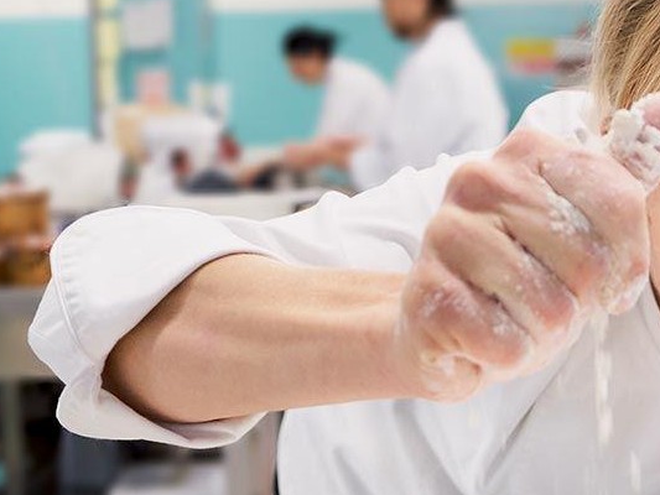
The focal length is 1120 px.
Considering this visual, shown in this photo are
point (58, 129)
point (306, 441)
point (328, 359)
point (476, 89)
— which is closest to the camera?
point (328, 359)

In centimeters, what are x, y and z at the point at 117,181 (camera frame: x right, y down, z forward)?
(-44, -14, 232)

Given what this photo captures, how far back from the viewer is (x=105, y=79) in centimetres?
259

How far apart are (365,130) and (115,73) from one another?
2.63 feet

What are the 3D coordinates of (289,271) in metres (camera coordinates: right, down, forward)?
(-0.04, 0.02, 0.97)

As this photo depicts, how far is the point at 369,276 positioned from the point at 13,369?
1.19 meters

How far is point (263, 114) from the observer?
284cm

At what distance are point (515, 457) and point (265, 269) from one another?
1.04 feet

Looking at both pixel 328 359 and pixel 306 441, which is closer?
pixel 328 359

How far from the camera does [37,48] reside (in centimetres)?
234

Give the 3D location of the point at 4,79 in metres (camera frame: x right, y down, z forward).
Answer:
(-0.66, -0.34, 2.29)

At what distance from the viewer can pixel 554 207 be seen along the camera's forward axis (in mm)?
826

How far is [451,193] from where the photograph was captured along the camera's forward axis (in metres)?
0.87

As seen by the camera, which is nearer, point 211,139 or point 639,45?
point 639,45

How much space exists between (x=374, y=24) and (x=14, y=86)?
0.75 meters

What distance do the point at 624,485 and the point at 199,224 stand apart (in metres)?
0.48

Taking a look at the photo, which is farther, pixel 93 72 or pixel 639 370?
pixel 93 72

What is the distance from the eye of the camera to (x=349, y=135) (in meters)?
2.16

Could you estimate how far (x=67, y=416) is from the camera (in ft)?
3.58

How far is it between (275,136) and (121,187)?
1.74 feet

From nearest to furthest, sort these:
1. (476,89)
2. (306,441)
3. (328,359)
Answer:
(328,359)
(306,441)
(476,89)

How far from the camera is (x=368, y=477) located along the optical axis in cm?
113

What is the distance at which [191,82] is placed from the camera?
2923 mm
